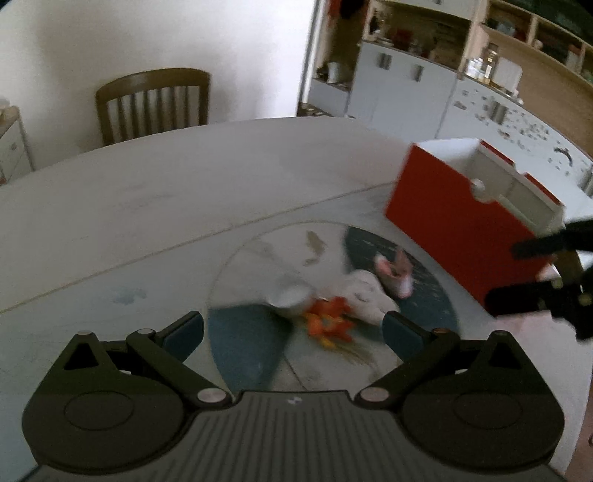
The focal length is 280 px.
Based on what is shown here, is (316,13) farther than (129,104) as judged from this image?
Yes

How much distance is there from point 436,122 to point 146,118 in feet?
6.42

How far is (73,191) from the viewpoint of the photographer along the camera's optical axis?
29.7 cm

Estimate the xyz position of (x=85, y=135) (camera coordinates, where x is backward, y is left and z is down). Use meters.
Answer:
(-0.795, 0.819, -0.441)

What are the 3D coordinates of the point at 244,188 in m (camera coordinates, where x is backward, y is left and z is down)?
(-0.350, 0.063, -0.077)

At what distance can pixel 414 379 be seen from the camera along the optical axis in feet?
0.21

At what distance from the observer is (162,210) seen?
296 mm

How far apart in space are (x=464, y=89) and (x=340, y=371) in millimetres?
2133

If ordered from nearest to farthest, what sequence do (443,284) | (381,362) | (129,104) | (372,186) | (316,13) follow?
(381,362) → (443,284) → (372,186) → (129,104) → (316,13)

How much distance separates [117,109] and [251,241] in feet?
3.18

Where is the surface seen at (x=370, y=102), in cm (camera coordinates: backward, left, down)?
(-222.9, -70.5, -133.1)

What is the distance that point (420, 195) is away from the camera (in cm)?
29.6

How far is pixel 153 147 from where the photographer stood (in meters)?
0.40

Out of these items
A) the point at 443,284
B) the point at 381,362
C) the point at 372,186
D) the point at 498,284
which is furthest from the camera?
the point at 372,186

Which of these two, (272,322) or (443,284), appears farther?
(443,284)

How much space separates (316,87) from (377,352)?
3.13 meters

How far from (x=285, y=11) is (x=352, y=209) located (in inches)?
44.31

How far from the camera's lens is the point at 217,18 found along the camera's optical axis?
0.78 meters

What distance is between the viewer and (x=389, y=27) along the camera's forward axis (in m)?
1.93

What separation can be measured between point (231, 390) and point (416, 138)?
7.628 ft

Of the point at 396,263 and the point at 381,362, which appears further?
the point at 396,263

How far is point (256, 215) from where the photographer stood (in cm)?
31.3

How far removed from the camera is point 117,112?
813mm
